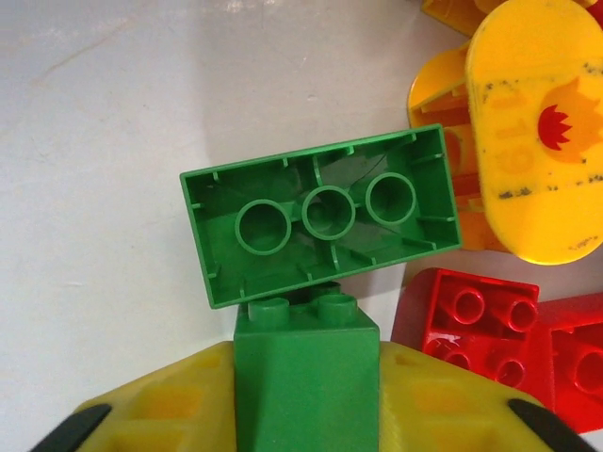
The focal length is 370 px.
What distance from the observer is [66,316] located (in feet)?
0.328

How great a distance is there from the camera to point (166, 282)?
4.09 inches

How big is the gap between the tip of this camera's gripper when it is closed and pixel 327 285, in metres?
0.020

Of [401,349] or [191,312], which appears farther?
[191,312]

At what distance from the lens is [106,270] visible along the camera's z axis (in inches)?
3.98

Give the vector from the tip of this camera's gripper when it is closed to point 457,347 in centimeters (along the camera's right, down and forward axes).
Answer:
(3.9, -0.3, 0.3)

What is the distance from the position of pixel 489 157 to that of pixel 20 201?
0.388 feet

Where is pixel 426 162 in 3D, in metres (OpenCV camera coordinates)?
(0.032, -0.016, 0.095)

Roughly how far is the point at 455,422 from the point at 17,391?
0.110m

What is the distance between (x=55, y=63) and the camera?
9.7cm

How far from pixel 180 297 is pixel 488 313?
0.086 meters

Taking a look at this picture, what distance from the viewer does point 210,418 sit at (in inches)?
2.35

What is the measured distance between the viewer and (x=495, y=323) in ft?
0.332

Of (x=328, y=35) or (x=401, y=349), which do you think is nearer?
(x=401, y=349)

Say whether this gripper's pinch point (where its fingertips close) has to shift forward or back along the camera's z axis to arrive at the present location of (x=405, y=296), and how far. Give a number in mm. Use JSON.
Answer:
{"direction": "forward", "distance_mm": 18}

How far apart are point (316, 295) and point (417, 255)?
0.027 metres

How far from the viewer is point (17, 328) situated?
0.322 ft

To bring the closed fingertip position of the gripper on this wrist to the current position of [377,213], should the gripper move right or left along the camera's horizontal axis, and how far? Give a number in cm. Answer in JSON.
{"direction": "right", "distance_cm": 1.8}

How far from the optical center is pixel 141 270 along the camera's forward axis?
0.337 feet

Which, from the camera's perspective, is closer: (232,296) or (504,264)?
(232,296)

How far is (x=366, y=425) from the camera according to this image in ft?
0.244

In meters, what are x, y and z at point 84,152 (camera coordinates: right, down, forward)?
(-0.059, -0.020, 0.099)

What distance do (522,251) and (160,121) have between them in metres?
0.099

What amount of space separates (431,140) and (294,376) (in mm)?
64

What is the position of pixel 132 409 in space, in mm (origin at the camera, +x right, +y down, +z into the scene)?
(-29, 31, 63)
